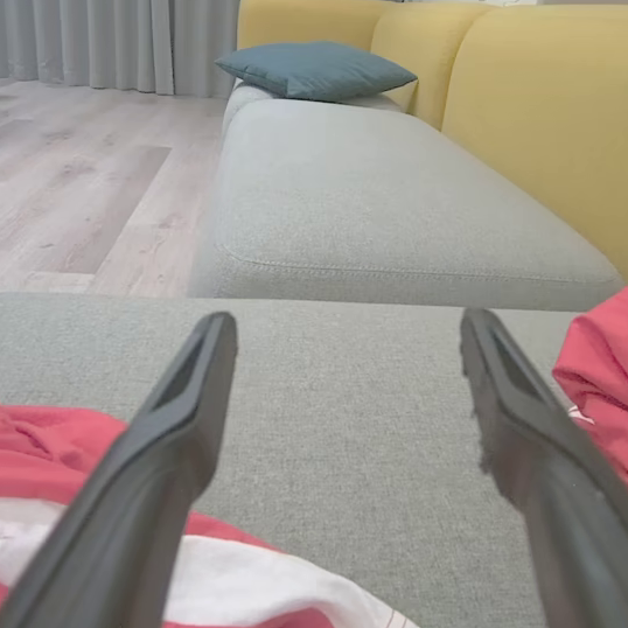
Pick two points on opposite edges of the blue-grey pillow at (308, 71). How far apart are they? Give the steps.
Real size ≈ 58.6 cm
Opposite edges: (225, 71), (409, 71)
Apparent size = 409 - 225 = 184 px
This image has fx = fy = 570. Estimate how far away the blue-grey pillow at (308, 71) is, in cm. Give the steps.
Distance = focal length · real size / apparent size = 570 · 58.6 / 184 = 181.5 cm
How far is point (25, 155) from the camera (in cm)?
202.8
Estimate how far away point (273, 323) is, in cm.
44.6
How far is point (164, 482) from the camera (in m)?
0.073
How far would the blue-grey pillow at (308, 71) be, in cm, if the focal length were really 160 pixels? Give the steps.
Distance = focal length · real size / apparent size = 160 · 58.6 / 184 = 51.0 cm
